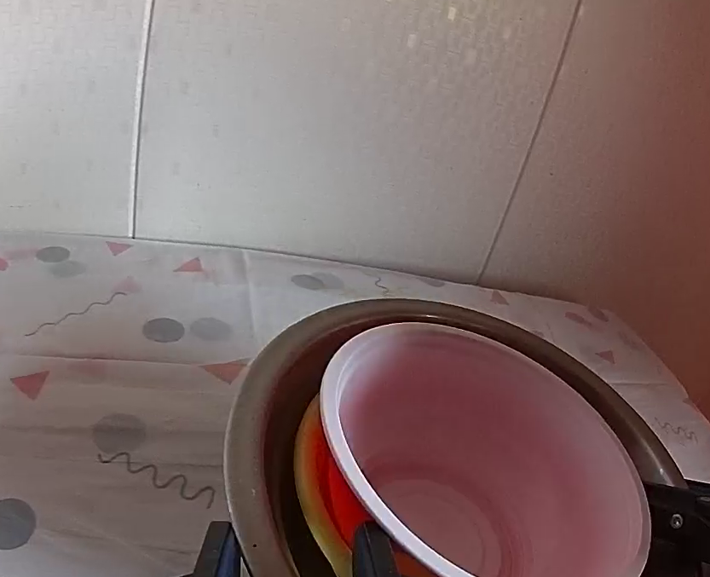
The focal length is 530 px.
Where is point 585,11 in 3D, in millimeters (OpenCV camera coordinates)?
(247, -305, 464)

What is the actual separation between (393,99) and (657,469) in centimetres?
39.5

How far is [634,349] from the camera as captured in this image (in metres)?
0.548

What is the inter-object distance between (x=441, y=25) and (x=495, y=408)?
1.280 feet

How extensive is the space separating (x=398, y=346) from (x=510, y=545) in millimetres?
85

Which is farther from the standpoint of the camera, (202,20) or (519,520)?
(202,20)

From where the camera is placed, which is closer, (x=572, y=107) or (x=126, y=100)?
(x=126, y=100)

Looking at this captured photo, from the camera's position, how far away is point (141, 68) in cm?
39.3

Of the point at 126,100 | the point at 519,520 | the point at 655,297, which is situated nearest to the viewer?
the point at 519,520

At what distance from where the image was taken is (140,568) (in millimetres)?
202

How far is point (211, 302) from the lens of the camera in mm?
400

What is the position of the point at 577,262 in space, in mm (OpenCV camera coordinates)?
(291, -45, 647)

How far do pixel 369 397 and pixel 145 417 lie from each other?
17.5cm

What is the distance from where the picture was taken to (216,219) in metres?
0.489

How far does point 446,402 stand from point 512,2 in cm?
43.5

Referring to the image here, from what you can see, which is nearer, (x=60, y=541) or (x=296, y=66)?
(x=60, y=541)

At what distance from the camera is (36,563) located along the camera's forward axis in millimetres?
184

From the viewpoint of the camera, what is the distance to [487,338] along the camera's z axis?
19.2 cm

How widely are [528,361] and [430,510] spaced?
66 millimetres

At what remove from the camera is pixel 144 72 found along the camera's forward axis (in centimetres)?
39.6

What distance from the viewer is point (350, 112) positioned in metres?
0.470

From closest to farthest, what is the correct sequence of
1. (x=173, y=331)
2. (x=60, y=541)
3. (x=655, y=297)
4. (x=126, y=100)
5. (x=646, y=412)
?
(x=60, y=541), (x=173, y=331), (x=126, y=100), (x=646, y=412), (x=655, y=297)

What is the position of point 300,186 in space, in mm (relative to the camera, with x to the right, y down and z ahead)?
(-50, -99, 496)
